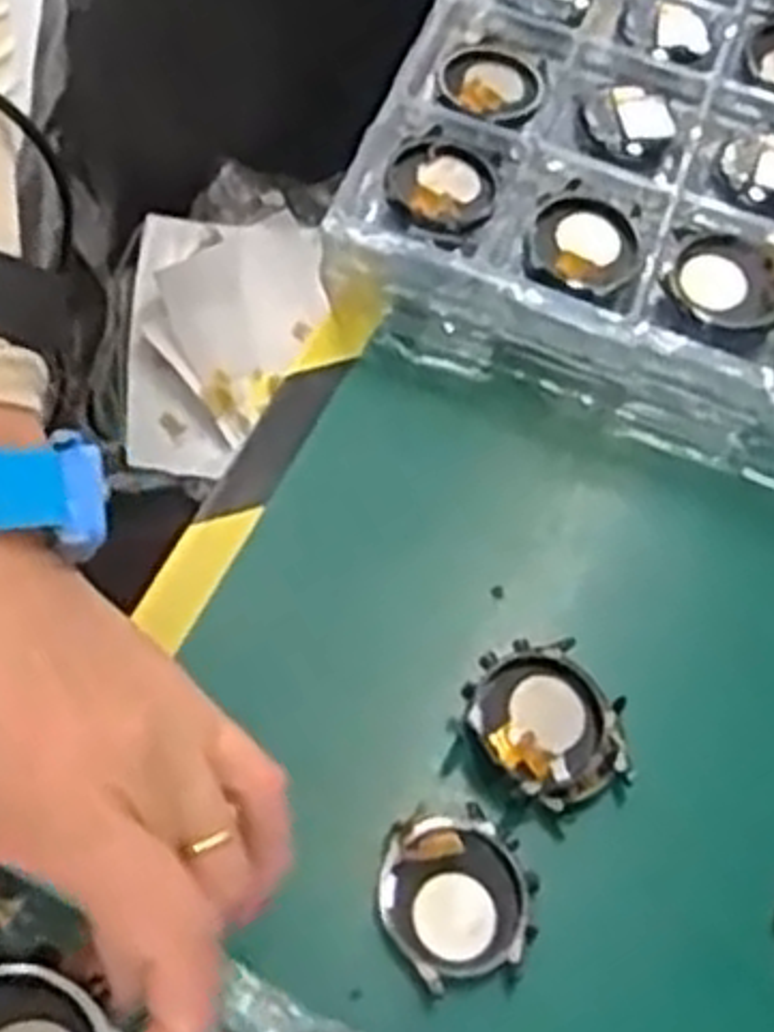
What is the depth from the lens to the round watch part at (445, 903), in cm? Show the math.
Edge pixels: (440, 813), (440, 996)
Actual span across the view ≈ 5.7 cm
Span in pixels = 996 − 813 = 183 px
Focal length ≈ 1380 px
Distance from the camera = focal length × actual span ÷ span in pixels = 1380 × 5.7 ÷ 183 = 43.0 cm
